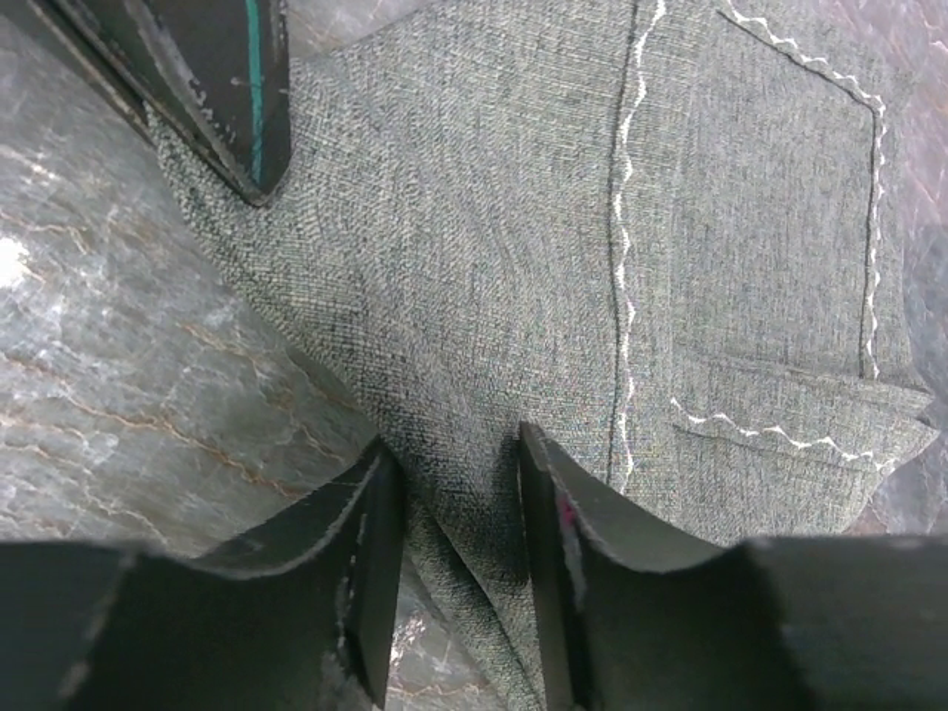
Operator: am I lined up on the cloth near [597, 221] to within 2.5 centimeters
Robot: No
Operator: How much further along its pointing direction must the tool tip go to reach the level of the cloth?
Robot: 6.7 centimeters
